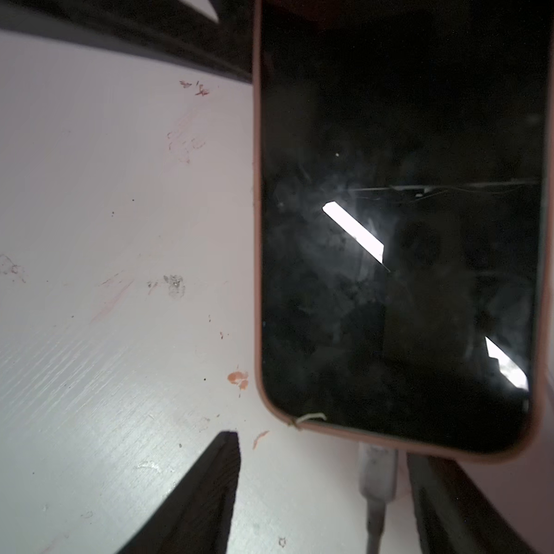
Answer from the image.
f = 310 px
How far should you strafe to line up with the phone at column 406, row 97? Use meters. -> 0.019 m right
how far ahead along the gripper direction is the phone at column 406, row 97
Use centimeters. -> 1.8 cm
